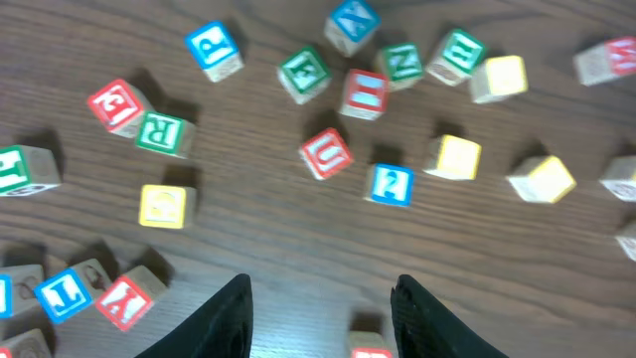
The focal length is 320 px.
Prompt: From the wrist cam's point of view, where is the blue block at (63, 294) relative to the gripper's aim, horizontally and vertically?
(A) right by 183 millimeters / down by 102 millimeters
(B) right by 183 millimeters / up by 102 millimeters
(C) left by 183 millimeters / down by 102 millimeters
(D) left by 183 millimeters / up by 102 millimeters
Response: (C) left by 183 millimeters / down by 102 millimeters

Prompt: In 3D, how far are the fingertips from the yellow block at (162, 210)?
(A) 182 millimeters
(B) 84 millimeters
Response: (A) 182 millimeters

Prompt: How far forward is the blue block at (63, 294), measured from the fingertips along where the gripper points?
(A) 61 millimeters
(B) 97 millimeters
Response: (B) 97 millimeters

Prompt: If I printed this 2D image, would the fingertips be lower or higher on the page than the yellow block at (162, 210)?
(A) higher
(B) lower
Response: (B) lower

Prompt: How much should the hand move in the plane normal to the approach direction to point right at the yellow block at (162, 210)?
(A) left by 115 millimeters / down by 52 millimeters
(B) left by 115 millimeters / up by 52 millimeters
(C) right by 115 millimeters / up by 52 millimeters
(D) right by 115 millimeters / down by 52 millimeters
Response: (A) left by 115 millimeters / down by 52 millimeters

